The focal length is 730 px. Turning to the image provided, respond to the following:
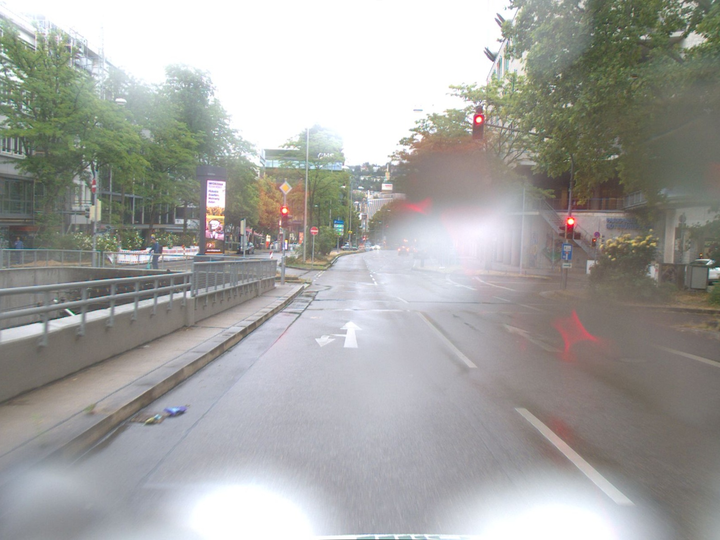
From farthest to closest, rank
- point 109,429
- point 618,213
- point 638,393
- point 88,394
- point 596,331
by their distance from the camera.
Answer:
point 618,213
point 596,331
point 638,393
point 88,394
point 109,429

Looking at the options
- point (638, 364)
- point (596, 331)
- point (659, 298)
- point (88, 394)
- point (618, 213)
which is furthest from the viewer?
point (618, 213)

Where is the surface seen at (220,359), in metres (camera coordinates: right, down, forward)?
(-2.07, 1.26, 10.83)

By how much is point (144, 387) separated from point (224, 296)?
9752 millimetres

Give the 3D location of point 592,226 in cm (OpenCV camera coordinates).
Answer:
(1881, -334, 5826)

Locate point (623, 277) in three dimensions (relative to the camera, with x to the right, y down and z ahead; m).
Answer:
(8.92, 0.26, 24.40)

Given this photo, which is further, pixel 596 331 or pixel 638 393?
pixel 596 331

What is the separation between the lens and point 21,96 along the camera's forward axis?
43331 mm

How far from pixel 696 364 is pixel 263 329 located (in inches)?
327

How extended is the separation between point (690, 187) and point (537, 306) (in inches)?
971

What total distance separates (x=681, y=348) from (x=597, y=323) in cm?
438

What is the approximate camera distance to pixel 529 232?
63.8 m

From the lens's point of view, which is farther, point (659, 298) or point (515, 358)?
point (659, 298)

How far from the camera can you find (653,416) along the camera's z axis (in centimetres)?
729

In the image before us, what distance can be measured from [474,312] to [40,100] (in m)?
35.1

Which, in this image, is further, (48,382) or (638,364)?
(638,364)

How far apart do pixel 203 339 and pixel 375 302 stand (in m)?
11.7

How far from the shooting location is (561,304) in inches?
939

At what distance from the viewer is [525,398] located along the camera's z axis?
27.0 feet

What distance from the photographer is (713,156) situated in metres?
26.3

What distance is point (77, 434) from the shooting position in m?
5.61

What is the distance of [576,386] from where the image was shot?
8981 mm

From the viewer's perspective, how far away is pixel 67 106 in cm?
4339
